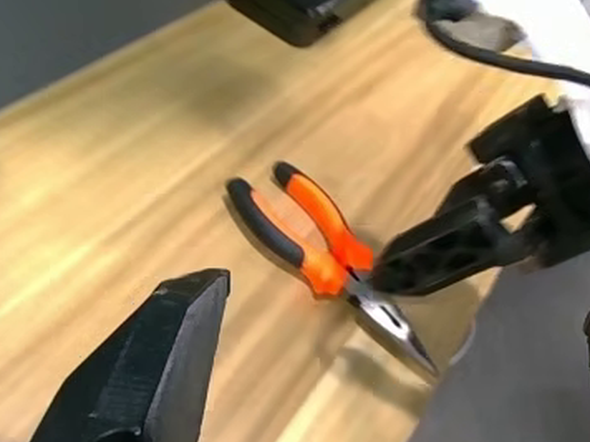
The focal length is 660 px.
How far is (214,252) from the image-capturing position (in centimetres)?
36.7

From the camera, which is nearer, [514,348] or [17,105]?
[17,105]

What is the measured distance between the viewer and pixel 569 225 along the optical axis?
0.291 meters

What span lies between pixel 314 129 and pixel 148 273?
0.551 feet

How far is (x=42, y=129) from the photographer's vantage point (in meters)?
0.399

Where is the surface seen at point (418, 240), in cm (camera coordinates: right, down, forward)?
(5.8, 0.9, 30.8)

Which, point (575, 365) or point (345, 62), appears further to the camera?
point (575, 365)

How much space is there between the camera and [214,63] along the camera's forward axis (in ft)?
1.567

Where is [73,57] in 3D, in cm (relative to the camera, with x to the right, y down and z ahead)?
(-13.1, -9.7, 41.8)

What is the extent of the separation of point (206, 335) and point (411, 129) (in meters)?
0.402

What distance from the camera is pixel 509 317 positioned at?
3.949 ft

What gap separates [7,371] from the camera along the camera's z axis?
296 mm

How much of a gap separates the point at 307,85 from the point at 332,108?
0.027 metres

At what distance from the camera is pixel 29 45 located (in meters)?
0.382

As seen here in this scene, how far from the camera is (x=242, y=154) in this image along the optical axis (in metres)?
0.424

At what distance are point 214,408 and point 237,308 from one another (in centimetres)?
5.8

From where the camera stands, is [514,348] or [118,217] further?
[514,348]

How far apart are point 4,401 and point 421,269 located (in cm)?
19.4

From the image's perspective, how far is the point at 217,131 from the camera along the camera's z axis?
433 mm

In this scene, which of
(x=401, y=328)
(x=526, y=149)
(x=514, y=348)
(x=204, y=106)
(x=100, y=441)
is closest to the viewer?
(x=100, y=441)

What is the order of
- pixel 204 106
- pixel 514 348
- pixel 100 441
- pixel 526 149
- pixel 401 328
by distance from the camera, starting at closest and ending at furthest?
pixel 100 441 → pixel 526 149 → pixel 401 328 → pixel 204 106 → pixel 514 348

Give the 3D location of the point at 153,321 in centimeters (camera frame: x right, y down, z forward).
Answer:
(-2.1, 1.5, 9.8)

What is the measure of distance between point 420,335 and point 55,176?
0.717ft
